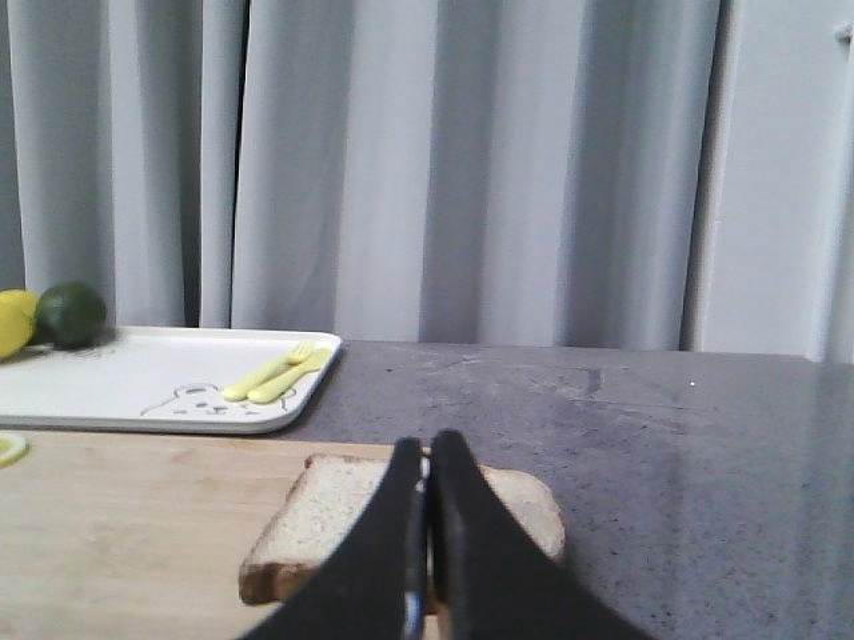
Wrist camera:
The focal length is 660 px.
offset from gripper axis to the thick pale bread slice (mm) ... left 49; down 137
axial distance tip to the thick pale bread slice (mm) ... 189
